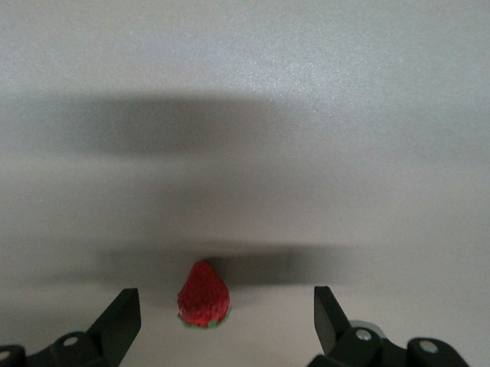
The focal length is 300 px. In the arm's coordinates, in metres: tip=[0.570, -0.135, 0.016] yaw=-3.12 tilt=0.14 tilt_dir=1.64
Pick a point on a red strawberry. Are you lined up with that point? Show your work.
Red strawberry: pixel (203, 301)
Where the gripper would land: (229, 269)
Offset right in the image ≈ -0.014 m
Offset up in the image ≈ -0.009 m
Image right, in the arm's axes = (cos(yaw), sin(yaw)) = (cos(-3.12), sin(-3.12)) = (-1.000, -0.022)
Image up, in the arm's axes = (-sin(yaw), cos(yaw)) = (0.022, -1.000)
Move = offset right × image right + offset up × image up = -0.014 × (-1.000, -0.022) + (-0.009) × (0.022, -1.000) = (0.014, 0.009) m
New position = tip + move = (0.570, -0.135) + (0.014, 0.009) = (0.584, -0.126) m
Distance to move = √(0.014² + 0.009²) = 0.017 m
Lined up (within 0.02 m)? 0.017 < 0.02, so yes
